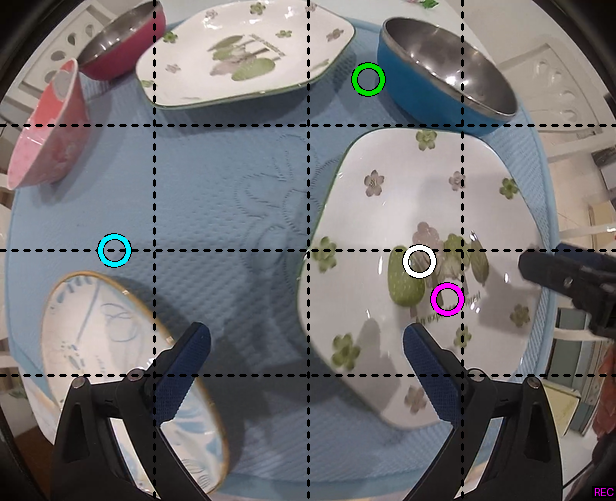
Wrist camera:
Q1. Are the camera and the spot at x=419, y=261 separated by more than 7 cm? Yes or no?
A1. Yes

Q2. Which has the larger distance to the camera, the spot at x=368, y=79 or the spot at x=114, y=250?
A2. The spot at x=368, y=79

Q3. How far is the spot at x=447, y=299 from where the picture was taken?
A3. 12.4 cm

